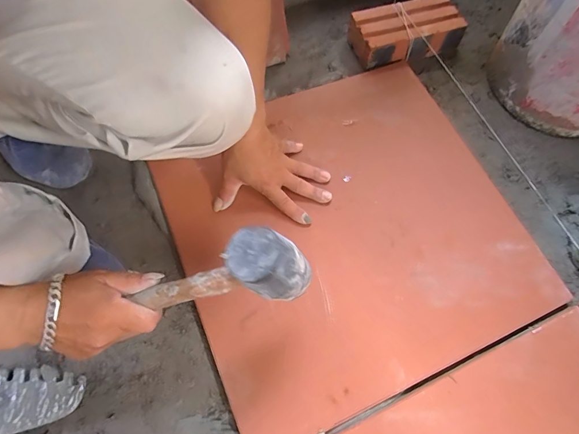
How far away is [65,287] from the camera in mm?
359

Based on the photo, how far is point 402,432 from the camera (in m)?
0.43

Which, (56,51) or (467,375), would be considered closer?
(56,51)

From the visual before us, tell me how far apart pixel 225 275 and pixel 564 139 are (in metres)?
0.65

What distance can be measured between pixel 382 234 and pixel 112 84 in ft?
1.28

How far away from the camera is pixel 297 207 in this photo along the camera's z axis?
21.43 inches

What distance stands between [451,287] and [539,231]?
0.20 m

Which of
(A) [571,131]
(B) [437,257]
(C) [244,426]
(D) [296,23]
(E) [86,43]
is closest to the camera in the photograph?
(E) [86,43]

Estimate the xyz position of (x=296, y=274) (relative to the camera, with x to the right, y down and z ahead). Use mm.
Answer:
(7, 53, 334)

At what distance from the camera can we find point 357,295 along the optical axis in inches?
19.82

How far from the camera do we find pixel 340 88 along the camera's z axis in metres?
0.67

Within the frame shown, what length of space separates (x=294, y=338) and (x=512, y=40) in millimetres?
615

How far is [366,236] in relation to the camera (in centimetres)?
54.7

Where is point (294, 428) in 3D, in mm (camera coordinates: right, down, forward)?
(7, 257, 432)

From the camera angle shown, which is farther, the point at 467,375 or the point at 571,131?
the point at 571,131

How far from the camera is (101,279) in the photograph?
1.237 ft

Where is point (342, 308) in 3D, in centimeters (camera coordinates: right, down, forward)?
(7.3, 12.6, 49.3)

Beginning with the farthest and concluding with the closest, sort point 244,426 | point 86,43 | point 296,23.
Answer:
point 296,23 > point 244,426 > point 86,43

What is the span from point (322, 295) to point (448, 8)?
2.002 feet

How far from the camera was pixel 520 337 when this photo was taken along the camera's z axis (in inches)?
18.51

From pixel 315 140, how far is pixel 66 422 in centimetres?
52.2

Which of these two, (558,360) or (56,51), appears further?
(558,360)

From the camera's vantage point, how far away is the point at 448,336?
1.557 ft
